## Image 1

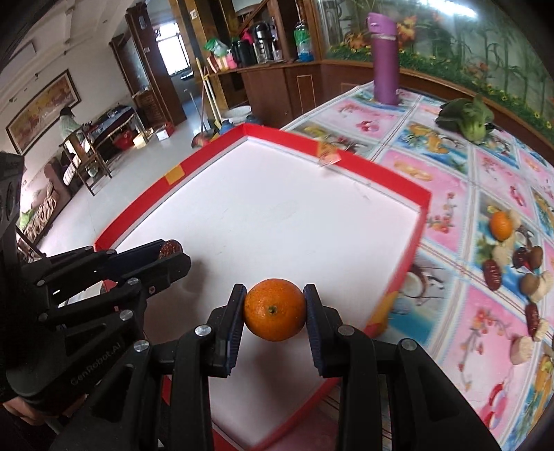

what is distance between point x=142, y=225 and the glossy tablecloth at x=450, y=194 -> approx 0.370 m
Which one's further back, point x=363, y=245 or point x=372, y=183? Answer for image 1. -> Point x=372, y=183 is the more distant one.
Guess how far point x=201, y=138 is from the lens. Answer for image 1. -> Close to 1.991 m.
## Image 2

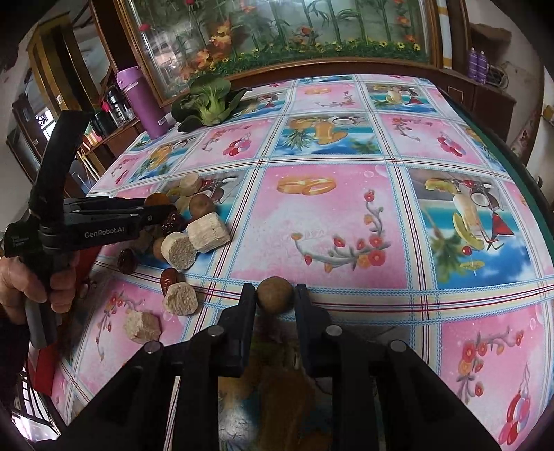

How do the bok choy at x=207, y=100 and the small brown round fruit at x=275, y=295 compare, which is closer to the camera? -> That would be the small brown round fruit.
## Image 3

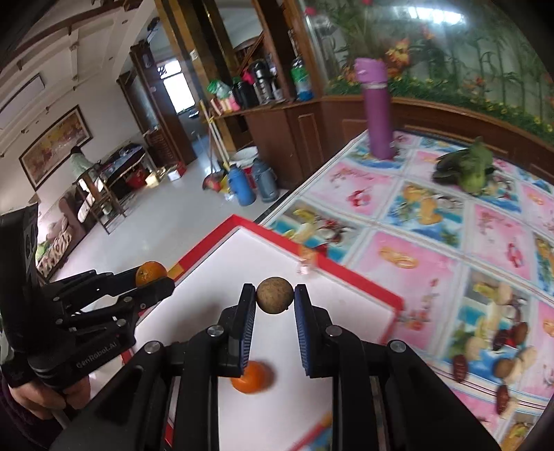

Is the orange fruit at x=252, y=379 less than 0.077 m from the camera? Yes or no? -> no
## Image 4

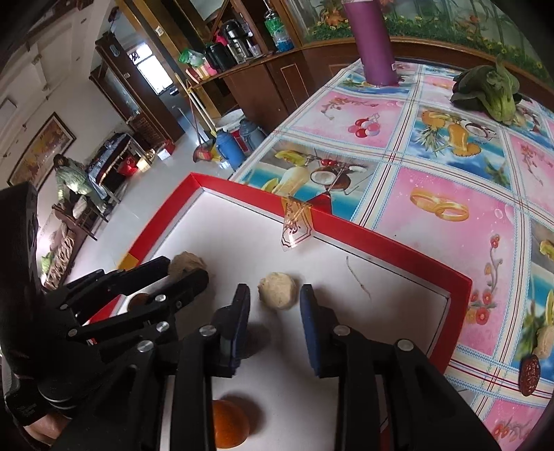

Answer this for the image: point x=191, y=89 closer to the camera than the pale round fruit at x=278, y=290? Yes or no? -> no
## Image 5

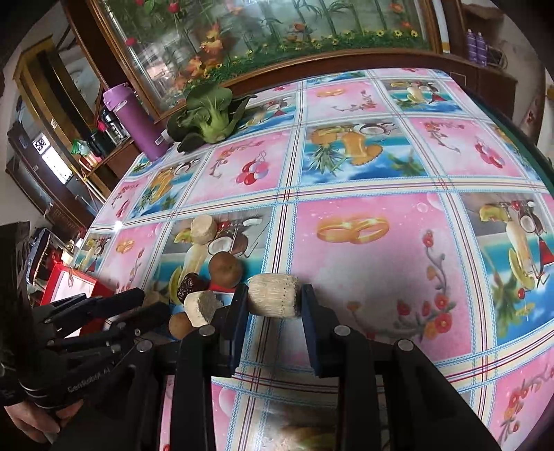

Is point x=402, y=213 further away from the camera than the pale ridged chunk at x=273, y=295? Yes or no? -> yes
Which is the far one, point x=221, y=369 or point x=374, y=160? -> That's point x=374, y=160.
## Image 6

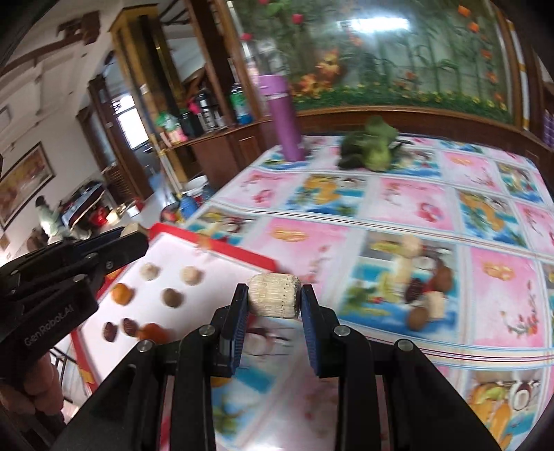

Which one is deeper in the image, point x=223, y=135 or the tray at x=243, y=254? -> The more distant is point x=223, y=135.
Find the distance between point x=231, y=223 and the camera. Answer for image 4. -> That's 0.189 m.
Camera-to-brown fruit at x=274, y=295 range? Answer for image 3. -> The depth is 0.113 m.
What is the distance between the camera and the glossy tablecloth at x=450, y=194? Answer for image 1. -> About 0.183 m from the camera.
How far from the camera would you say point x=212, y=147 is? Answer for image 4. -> 1.952 m or so.
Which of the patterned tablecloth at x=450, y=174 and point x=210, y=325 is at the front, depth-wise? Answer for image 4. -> Point x=210, y=325 is nearer the lens.
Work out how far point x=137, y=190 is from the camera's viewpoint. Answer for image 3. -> Close to 3.327 m.
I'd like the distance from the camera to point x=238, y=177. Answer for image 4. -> About 0.227 m.
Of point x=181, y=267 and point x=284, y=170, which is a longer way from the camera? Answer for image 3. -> It's point x=284, y=170.
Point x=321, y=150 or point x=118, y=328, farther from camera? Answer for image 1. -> That's point x=321, y=150.
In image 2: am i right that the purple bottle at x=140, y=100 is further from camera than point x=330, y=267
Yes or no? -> yes
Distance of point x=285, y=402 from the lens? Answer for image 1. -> The depth is 0.104 m.
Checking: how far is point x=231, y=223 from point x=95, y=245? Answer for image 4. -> My estimate is 3.429 m.
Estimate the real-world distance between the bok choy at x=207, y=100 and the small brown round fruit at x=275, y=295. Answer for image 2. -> Looks like 0.367 m.
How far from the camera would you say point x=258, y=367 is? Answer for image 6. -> Looks like 0.163 m.
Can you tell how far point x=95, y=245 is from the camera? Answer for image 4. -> I'd say 2.352 m.
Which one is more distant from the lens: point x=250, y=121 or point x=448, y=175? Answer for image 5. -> My answer is point x=250, y=121.
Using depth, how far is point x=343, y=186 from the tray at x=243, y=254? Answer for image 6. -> approx 0.213 m
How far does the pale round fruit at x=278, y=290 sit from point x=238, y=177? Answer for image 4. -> Around 0.145 m, point to point.
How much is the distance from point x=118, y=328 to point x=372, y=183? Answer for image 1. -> roughly 0.234 m
